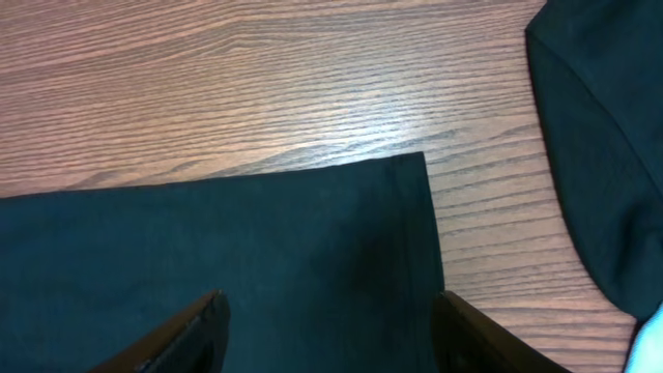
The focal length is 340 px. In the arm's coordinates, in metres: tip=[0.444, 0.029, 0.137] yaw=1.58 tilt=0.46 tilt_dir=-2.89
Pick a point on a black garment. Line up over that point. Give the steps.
Black garment: pixel (312, 241)
Spot straight below the gripper: (352, 238)
Offset right in the picture ≈ -0.029 m
Offset up in the picture ≈ -0.003 m
Picture right, in the arm's axes = (cos(yaw), sin(yaw)) = (cos(1.58), sin(1.58)) = (-0.009, 1.000)
Picture up, in the arm's axes = (-sin(yaw), cos(yaw)) = (-1.000, -0.009)
Move = offset right * picture right + offset up * picture up = -0.029 * (-0.009, 1.000) + (-0.003) * (-1.000, -0.009) = (0.003, -0.029) m
Goal = tip + move = (0.444, 0.029) + (0.003, -0.029) = (0.447, 0.000) m
Length of the move = sqrt(0.003^2 + (-0.029)^2) = 0.029 m
Lined up to begin with (within 0.02 m)? 0.029 >= 0.02, so no
